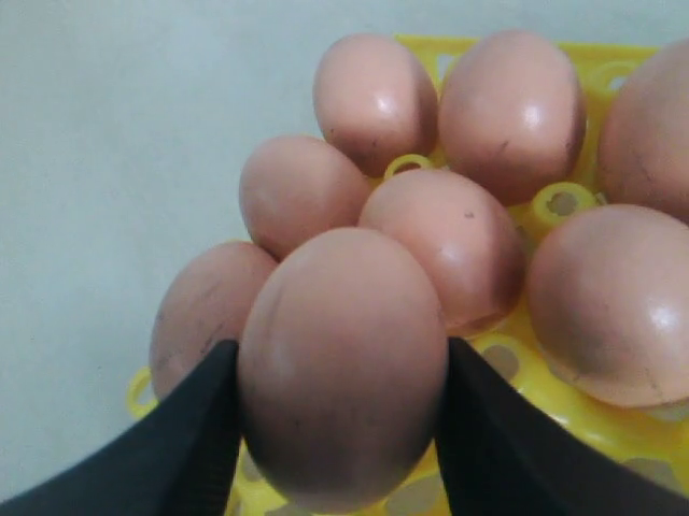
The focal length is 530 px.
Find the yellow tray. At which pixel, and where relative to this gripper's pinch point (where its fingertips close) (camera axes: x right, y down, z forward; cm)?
(560,200), offset (6.0, -4.1, 2.7)

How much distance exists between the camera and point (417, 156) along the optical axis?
0.571 feet

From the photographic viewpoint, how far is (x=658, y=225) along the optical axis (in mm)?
111

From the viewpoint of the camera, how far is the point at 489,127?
149 millimetres

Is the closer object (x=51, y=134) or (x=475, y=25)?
(x=475, y=25)

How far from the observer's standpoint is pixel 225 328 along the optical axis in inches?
5.64

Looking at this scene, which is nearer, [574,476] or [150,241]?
[574,476]

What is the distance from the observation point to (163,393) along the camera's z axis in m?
0.148

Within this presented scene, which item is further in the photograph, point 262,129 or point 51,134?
point 51,134

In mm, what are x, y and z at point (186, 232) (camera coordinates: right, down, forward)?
(-79, -1, 270)

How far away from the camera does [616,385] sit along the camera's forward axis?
0.370 feet

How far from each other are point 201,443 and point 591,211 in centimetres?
9.3

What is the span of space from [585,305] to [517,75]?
0.069 m

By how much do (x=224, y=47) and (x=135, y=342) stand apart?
0.202 m

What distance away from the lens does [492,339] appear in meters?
0.132

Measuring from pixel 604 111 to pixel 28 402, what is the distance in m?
0.266

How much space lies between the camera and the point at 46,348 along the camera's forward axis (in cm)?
26.3

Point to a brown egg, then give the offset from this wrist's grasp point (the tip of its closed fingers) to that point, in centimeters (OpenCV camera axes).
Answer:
[342,371], offset (0.1, -0.8, -2.8)

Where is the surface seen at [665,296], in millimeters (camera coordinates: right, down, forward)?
(63, 12, 105)
